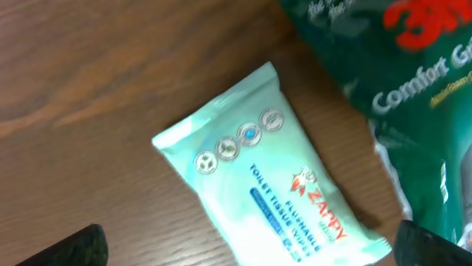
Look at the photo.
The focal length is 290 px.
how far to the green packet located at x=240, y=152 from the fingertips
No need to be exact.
9 cm
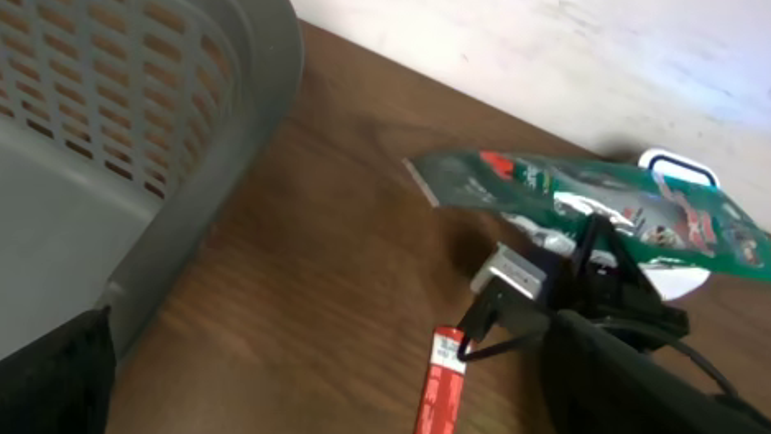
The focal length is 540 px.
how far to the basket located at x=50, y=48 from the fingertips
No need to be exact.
31 cm
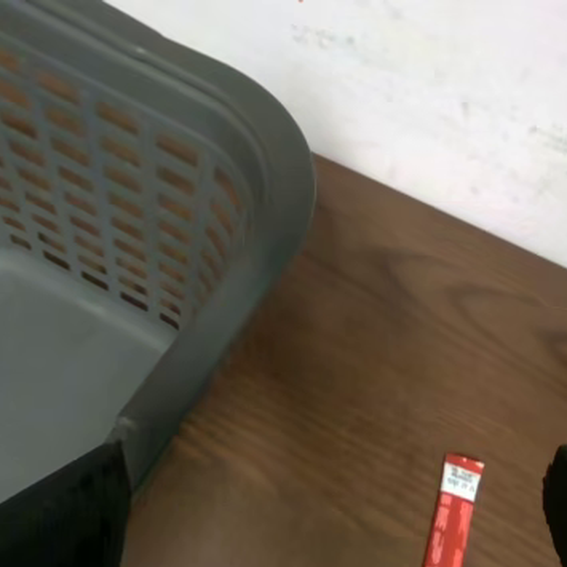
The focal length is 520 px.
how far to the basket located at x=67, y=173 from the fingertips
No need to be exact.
30 cm
